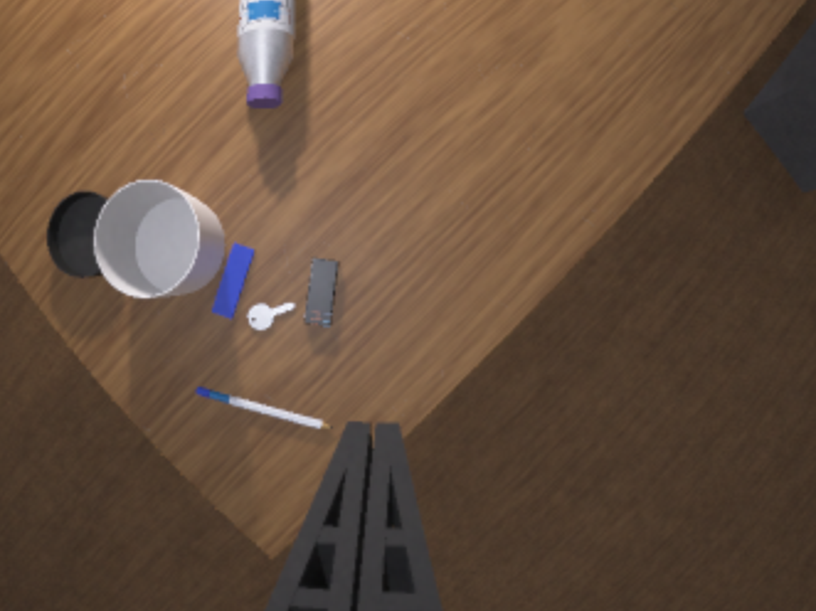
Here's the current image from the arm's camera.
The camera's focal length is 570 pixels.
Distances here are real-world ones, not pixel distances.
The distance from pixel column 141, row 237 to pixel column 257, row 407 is 18.3 cm.
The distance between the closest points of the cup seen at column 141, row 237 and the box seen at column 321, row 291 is 7.9 cm.
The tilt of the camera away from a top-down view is 4 degrees.
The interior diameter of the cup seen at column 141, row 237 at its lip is 8.7 cm.
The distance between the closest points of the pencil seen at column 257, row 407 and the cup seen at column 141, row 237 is 8.2 cm.
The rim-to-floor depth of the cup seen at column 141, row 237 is 7.6 cm.
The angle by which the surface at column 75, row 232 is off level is 0 degrees.
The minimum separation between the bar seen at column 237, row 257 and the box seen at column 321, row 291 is 5.2 cm.
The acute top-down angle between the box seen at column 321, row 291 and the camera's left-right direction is 83 degrees.
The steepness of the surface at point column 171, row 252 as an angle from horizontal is 0 degrees.
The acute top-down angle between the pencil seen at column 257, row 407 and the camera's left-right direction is 14 degrees.
